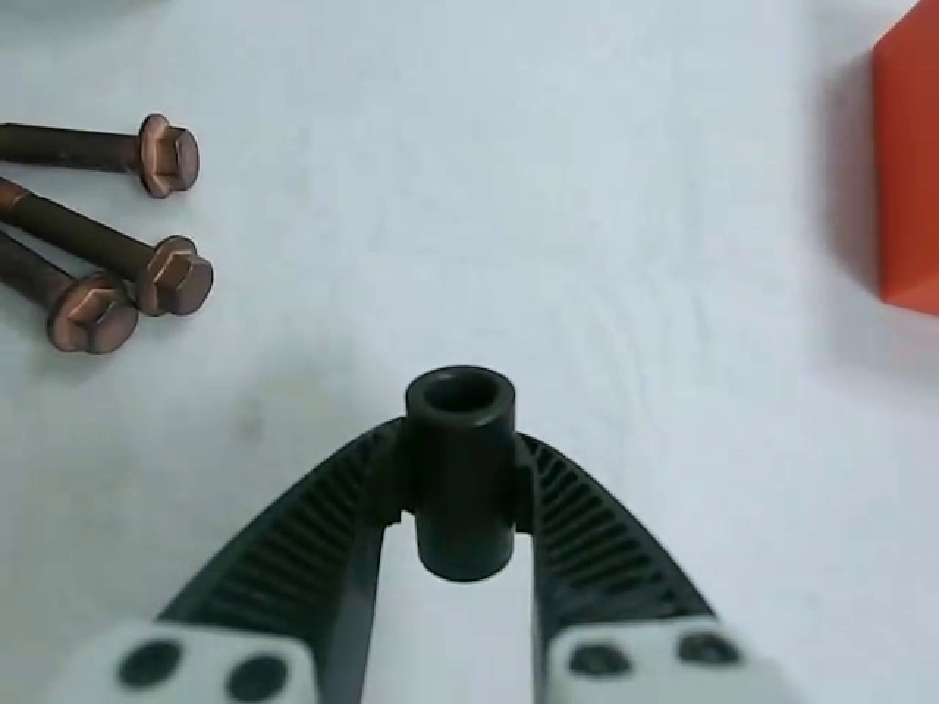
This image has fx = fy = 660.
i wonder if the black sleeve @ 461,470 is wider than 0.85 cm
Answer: yes
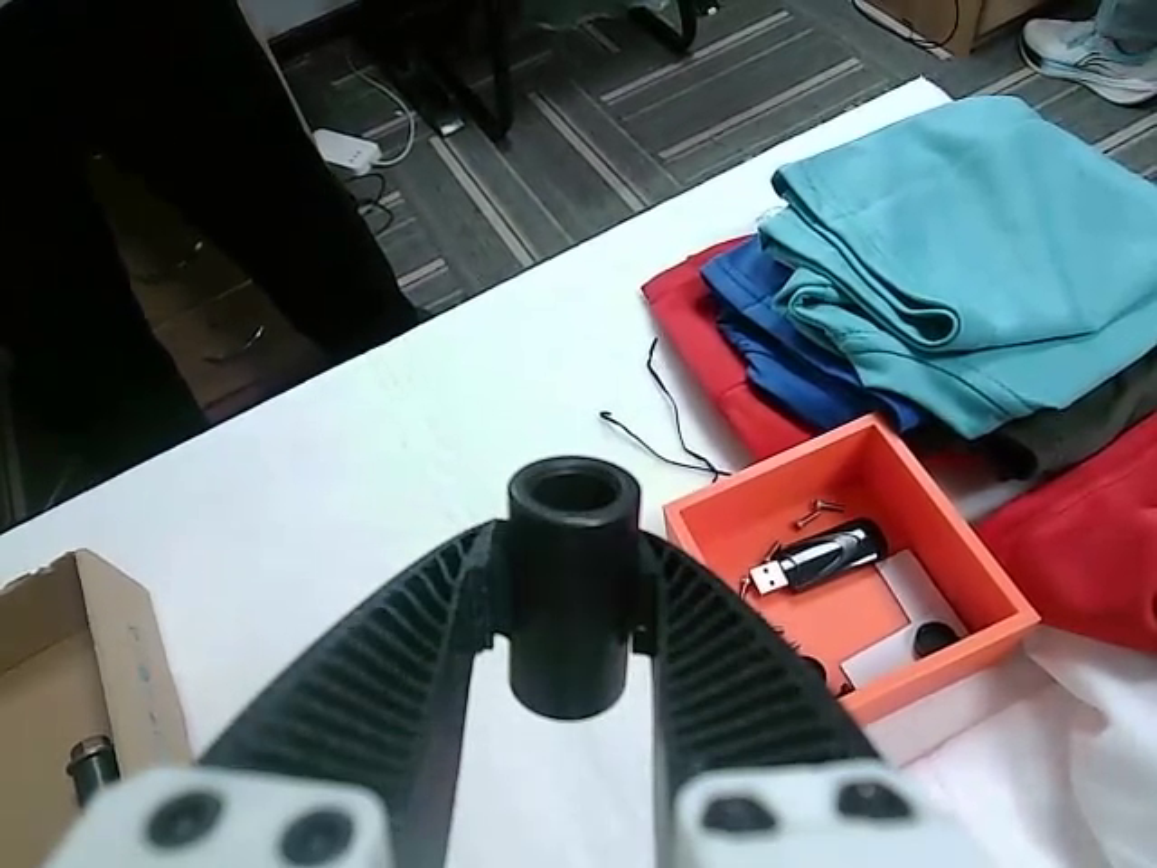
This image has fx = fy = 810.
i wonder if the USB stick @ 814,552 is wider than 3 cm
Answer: no
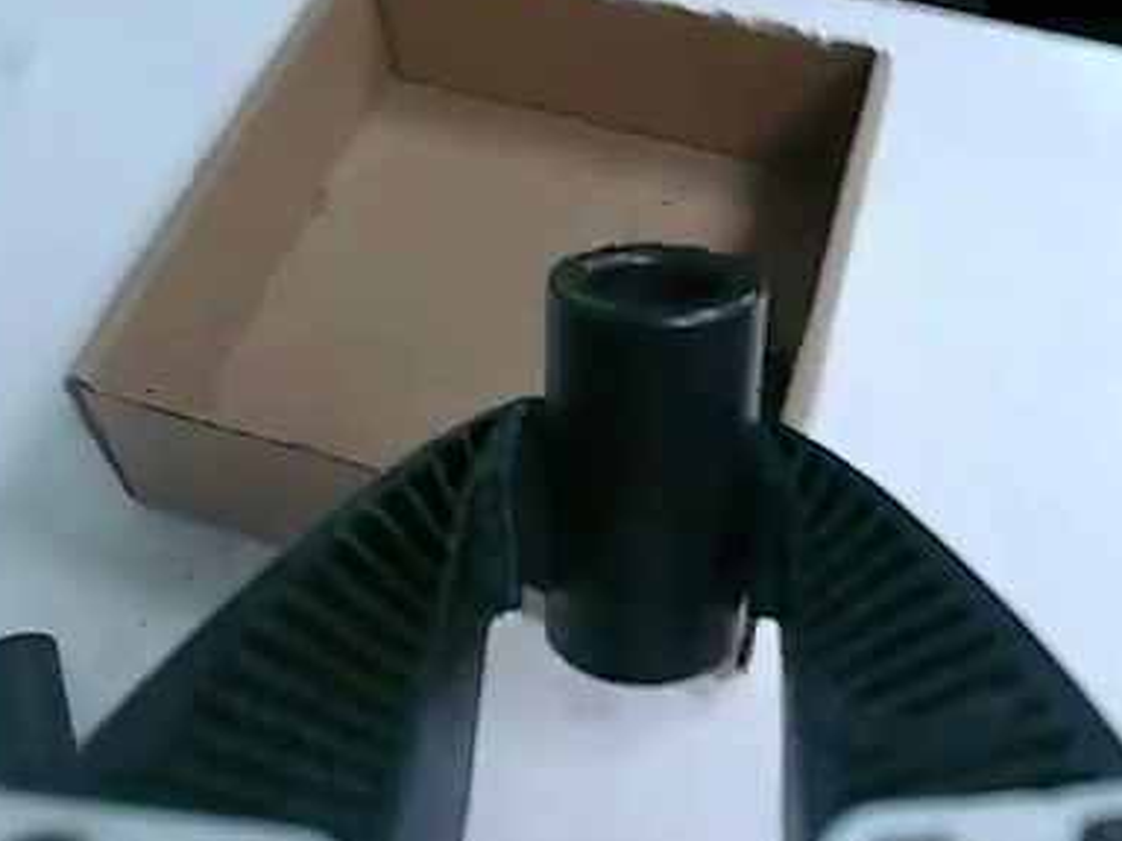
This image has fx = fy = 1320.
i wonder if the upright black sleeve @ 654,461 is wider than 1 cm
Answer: yes
